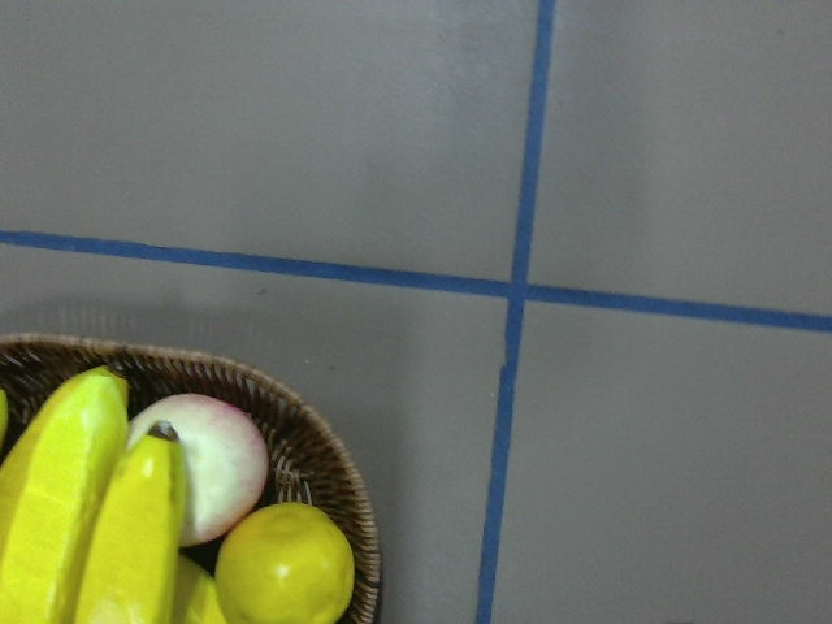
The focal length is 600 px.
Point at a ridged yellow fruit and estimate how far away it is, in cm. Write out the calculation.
Pixel: (134, 545)
Endpoints: (96, 519), (180, 530)
Size in the image = √((180 − 96)² + (530 − 519)²) = 85 px
Physical size ≈ 3.7 cm
Depth = focal length × physical size ÷ size in the image = 600 × 3.7 ÷ 85 = 26.1 cm
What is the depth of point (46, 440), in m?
0.282
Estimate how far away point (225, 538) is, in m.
0.328
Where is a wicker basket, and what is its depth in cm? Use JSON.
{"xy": [313, 471], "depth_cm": 36.0}
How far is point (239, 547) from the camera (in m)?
0.307
